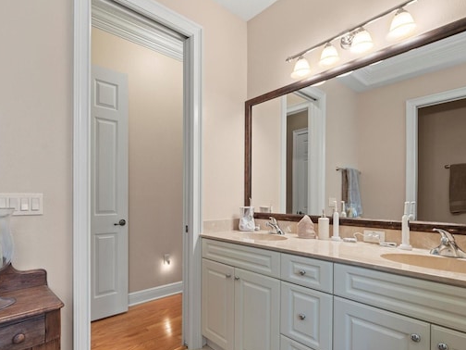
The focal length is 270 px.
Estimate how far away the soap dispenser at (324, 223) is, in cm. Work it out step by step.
Edges: (323, 210), (323, 240)
Physical span ≈ 20.1 cm
Apparent span = 240 − 210 = 30 px
Distance = focal length × physical span / apparent span = 270 × 20.1 / 30 = 180.9 cm
